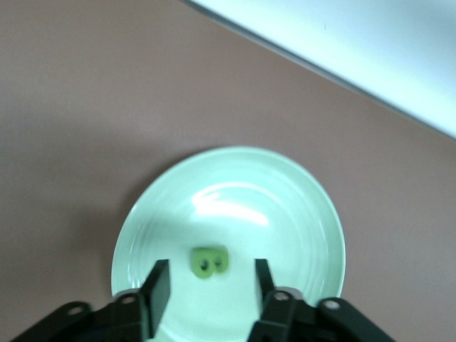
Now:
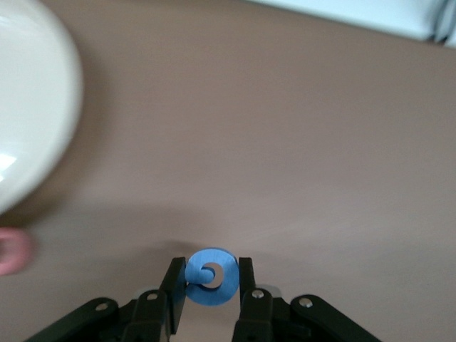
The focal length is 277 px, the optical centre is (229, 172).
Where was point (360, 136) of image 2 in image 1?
out of view
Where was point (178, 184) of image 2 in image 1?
out of view
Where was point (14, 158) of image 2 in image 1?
out of view
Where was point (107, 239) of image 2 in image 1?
out of view
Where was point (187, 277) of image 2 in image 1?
on the gripper
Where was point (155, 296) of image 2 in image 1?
on the gripper
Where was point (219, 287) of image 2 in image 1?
moved
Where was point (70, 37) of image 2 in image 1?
out of view
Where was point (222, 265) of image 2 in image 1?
moved
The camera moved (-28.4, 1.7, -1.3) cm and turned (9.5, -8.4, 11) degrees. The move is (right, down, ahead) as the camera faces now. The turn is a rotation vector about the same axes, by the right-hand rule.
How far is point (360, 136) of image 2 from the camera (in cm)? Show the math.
Same point in image 1: out of view, so can't triangulate
Estimated depth ≈ 23.9 cm
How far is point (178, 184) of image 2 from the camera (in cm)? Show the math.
Same point in image 1: out of view, so can't triangulate
Estimated depth ≈ 21.6 cm
